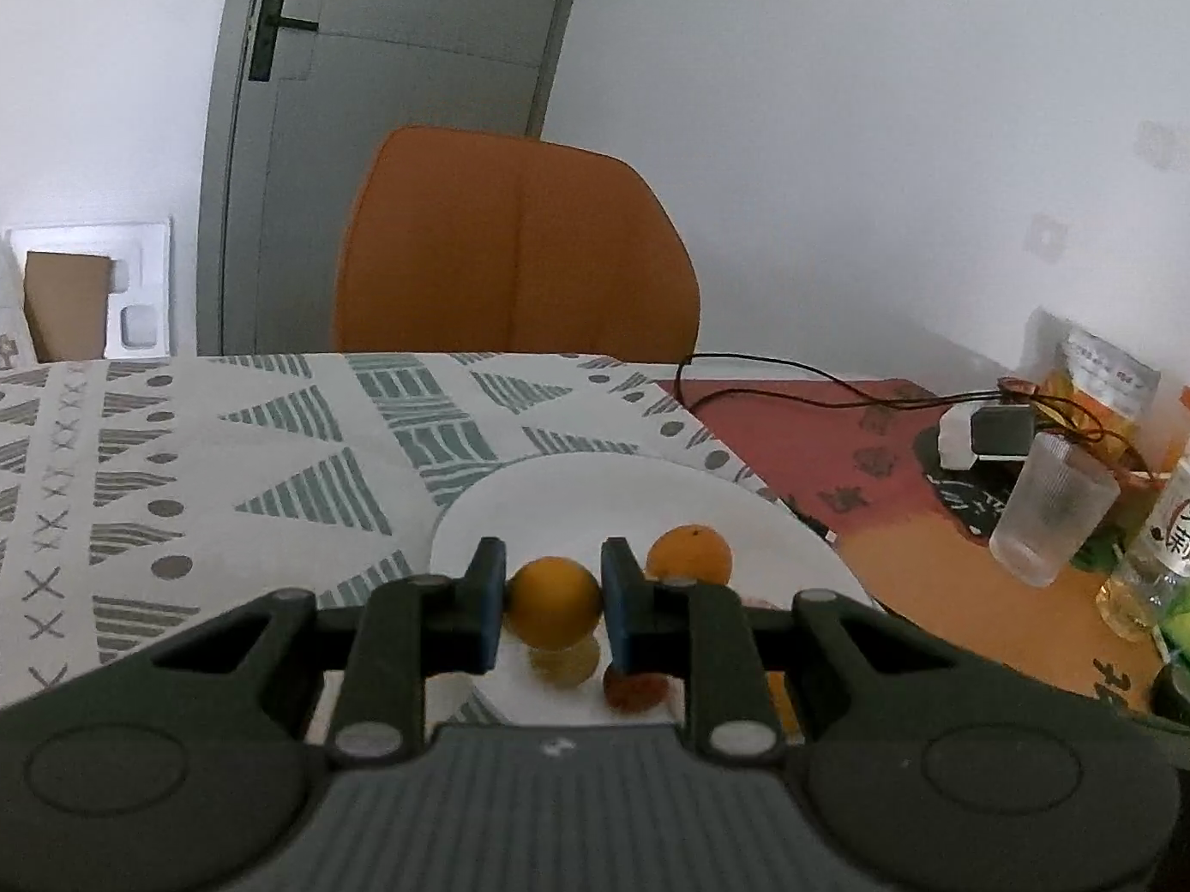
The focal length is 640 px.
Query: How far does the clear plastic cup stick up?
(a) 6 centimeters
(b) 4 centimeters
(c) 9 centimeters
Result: c
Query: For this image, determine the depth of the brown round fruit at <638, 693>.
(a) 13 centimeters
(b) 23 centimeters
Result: b
